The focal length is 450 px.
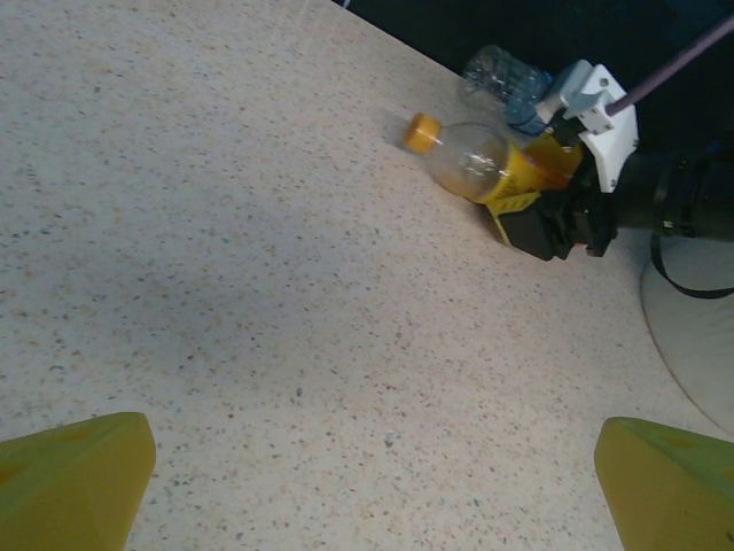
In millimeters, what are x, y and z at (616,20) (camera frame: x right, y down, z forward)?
(260, -265, 460)

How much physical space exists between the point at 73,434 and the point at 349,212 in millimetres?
276

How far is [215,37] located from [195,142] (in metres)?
0.115

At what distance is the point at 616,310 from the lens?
1.499 feet

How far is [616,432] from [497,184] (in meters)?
0.322

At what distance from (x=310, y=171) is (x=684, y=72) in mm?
459

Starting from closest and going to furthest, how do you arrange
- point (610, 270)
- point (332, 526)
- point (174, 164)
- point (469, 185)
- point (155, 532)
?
point (155, 532) < point (332, 526) < point (174, 164) < point (469, 185) < point (610, 270)

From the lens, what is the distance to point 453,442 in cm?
29.7

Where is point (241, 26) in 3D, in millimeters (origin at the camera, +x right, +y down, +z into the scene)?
(-107, -211, 378)

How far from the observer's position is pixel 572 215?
0.327 metres

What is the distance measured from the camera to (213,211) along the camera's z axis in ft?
0.945

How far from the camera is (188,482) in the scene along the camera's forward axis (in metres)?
0.216

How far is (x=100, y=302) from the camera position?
23.3 centimetres

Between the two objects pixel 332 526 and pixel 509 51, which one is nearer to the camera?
pixel 332 526

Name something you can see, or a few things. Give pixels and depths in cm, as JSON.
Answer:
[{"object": "yellow-label bottle", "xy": [473, 163], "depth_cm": 38.2}]

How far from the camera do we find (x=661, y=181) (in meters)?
0.305

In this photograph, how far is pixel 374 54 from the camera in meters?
0.454

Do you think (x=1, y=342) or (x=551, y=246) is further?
(x=551, y=246)
